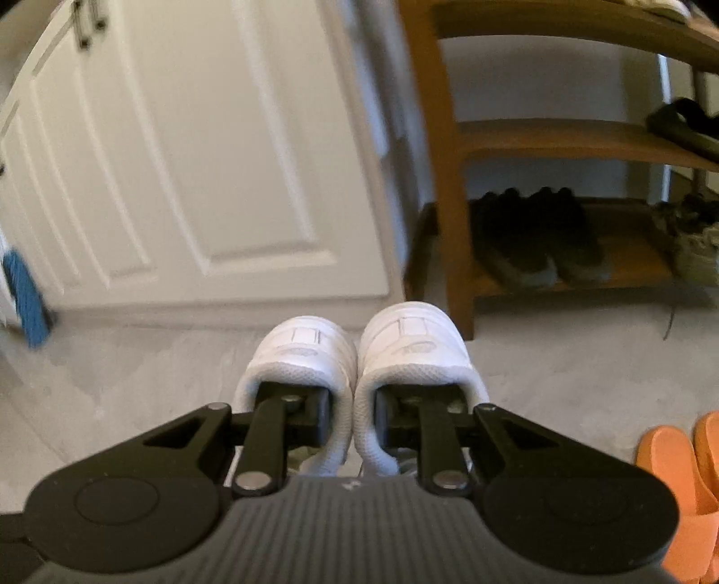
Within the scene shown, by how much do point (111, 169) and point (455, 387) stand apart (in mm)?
650

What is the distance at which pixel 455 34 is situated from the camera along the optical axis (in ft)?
1.29

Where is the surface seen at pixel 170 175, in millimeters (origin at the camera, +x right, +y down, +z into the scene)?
(-290, -196, 438)

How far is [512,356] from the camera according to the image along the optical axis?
425mm

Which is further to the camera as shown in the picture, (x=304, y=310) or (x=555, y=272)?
(x=304, y=310)

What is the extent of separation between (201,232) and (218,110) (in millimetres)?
202

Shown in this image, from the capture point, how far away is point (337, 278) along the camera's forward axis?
0.48 meters

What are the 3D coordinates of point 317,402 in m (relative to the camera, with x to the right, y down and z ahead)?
(-0.012, 0.030, 0.098)

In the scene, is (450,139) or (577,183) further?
(577,183)

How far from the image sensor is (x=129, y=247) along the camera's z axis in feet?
1.84

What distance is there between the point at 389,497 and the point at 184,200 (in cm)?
52.8

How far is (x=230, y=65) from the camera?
0.32 metres

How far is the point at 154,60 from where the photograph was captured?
0.32 metres

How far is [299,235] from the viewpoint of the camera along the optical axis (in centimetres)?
45.2

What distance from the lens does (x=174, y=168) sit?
42.9cm

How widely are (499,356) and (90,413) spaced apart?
76.4 centimetres

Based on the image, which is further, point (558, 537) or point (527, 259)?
point (527, 259)

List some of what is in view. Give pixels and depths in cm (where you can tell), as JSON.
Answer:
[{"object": "wooden shoe rack", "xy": [458, 242], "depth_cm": 38.8}, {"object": "white panelled door", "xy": [202, 157], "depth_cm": 40.9}, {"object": "lighter shoe", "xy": [696, 242]}]
